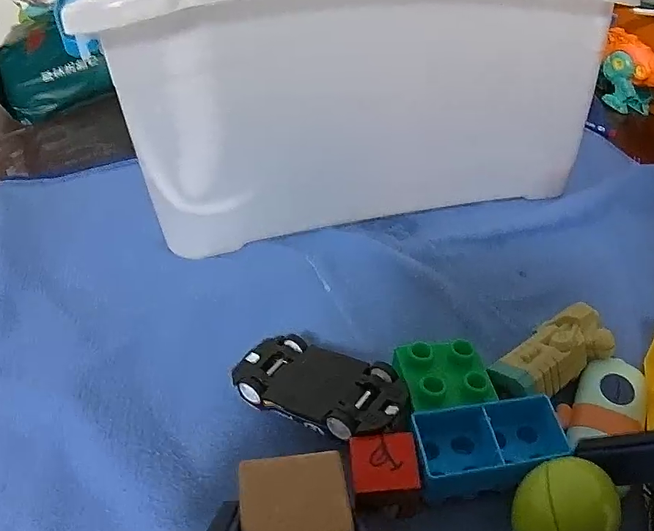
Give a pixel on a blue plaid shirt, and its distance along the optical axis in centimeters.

not visible

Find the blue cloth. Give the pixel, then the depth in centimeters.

(78,349), 21.7 cm

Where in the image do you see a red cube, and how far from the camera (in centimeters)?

(385,462), 14.9 cm

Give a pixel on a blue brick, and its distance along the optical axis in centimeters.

(488,444), 15.4 cm

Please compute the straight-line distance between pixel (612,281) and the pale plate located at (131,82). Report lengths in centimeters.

not in the image

